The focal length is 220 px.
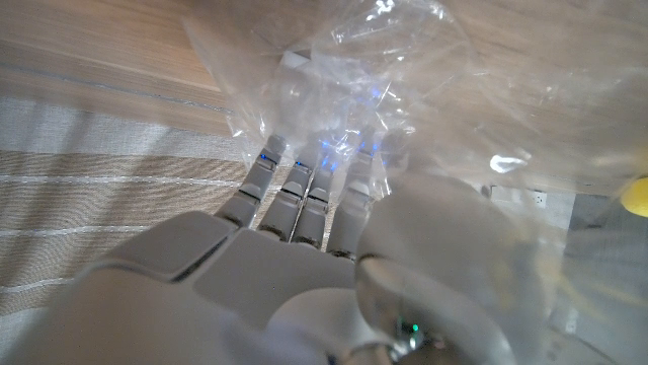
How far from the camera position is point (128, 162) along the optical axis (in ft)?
1.632

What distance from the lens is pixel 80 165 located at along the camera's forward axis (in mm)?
478

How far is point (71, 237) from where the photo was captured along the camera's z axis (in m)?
0.476

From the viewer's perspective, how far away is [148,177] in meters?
0.510

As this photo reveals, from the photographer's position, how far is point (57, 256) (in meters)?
0.471

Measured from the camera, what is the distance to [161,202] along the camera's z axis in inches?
20.49

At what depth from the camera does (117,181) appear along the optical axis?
496 millimetres

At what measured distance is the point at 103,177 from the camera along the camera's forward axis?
489 millimetres
